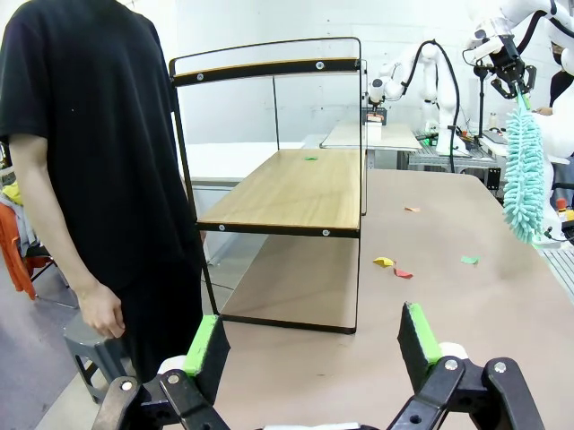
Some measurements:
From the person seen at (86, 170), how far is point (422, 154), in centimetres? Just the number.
196.5
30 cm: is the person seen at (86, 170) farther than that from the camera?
yes
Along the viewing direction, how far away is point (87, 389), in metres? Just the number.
1.189
